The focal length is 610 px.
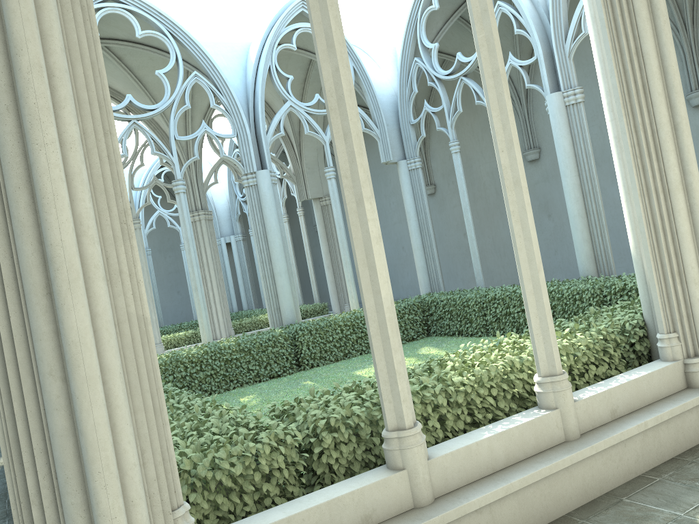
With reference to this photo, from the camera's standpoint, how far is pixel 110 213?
9.30ft

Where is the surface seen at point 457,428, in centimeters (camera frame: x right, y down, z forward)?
(75, 115, 418)

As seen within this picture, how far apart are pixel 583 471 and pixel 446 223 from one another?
1633 centimetres

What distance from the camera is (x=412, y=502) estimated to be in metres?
3.48

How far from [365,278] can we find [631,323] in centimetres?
290

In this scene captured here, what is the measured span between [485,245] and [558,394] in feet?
48.5

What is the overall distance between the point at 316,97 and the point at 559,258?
7.83 meters

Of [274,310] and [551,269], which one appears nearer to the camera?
[274,310]

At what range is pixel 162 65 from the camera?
1470cm

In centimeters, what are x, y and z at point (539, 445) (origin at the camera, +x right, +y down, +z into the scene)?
(125, 121, 399)

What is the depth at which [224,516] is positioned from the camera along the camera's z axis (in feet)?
11.3

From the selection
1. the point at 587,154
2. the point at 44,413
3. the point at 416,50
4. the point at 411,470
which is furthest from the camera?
the point at 416,50

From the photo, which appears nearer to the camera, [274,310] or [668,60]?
[668,60]

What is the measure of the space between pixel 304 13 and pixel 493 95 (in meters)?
10.3

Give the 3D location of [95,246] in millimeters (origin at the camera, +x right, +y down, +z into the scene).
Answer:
(-1126, -68, 2680)

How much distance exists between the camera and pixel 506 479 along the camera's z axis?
3.64 meters

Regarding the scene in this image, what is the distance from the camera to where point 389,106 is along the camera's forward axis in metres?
14.3

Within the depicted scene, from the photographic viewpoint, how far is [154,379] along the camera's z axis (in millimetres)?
2910

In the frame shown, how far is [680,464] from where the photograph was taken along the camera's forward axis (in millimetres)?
4266

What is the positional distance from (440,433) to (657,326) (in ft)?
7.29

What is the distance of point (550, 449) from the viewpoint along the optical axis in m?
4.01

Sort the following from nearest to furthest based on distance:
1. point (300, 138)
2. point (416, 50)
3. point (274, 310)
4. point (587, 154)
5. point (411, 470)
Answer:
point (411, 470), point (587, 154), point (274, 310), point (416, 50), point (300, 138)

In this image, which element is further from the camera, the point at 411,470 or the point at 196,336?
the point at 196,336
